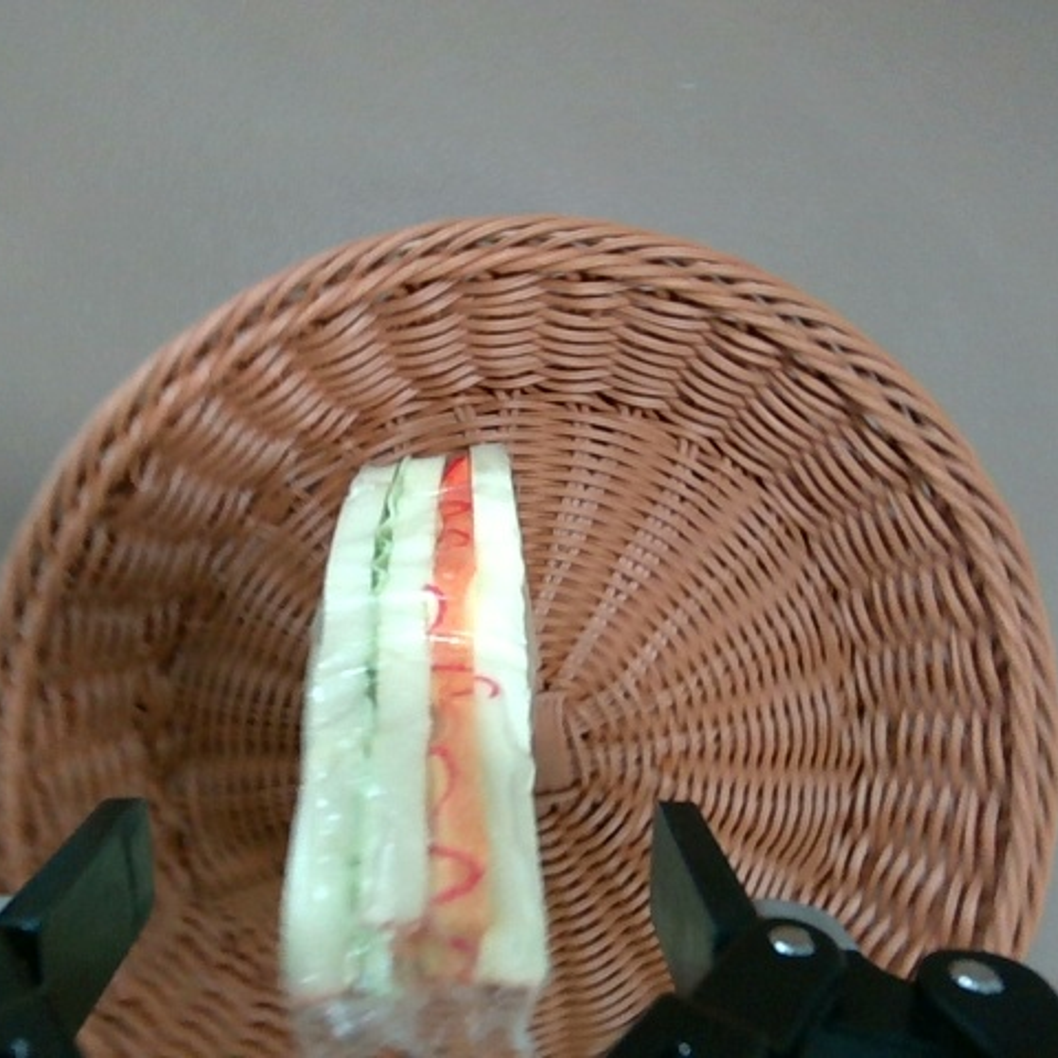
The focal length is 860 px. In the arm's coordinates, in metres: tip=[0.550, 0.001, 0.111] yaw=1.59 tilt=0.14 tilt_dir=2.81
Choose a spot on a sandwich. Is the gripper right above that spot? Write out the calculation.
Sandwich: pixel (422, 730)
Spot straight below the gripper: (407, 814)
Gap right in the picture ≈ 0.002 m
Gap up in the picture ≈ 0.012 m
Picture right, in the arm's axes = (cos(yaw), sin(yaw)) = (cos(1.59), sin(1.59)) = (-0.019, 1.000)
Picture up, in the arm's axes = (-sin(yaw), cos(yaw)) = (-1.000, -0.019)
Move = gap right · picture right + gap up · picture up = 0.002 · (-0.019, 1.000) + 0.012 · (-1.000, -0.019) = (-0.012, 0.002) m
Target = tip + move = (0.550, 0.001) + (-0.012, 0.002) = (0.538, 0.003) m
Distance to move = √((-0.012)² + 0.002²) = 0.012 m
Lined up (within 0.02 m)? 0.012 < 0.02, so yes
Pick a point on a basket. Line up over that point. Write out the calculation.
Basket: pixel (821, 554)
Spot straight below the gripper: (407, 814)
Gap right in the picture ≈ 0.127 m
Gap up in the picture ≈ 0.043 m
Picture right, in the arm's axes = (cos(yaw), sin(yaw)) = (cos(1.59), sin(1.59)) = (-0.019, 1.000)
Picture up, in the arm's axes = (-sin(yaw), cos(yaw)) = (-1.000, -0.019)
Move = gap right · picture right + gap up · picture up = 0.127 · (-0.019, 1.000) + 0.043 · (-1.000, -0.019) = (-0.045, 0.126) m
Target = tip + move = (0.550, 0.001) + (-0.045, 0.126) = (0.505, 0.127) m
Distance to move = √((-0.045)² + 0.126²) = 0.134 m
Lined up before moving (within 0.02 m)? 0.134 ≥ 0.02, so no
